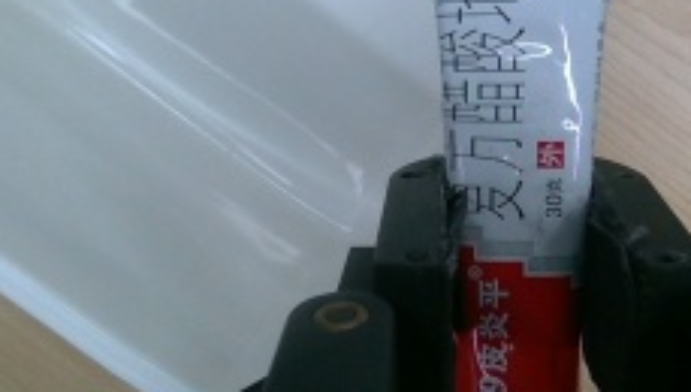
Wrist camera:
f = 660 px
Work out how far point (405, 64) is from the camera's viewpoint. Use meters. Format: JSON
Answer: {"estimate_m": 0.254}
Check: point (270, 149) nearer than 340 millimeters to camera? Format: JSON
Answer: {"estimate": true}
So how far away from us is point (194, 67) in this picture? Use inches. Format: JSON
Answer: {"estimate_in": 10.7}
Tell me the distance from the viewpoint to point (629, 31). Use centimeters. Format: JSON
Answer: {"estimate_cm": 23.4}
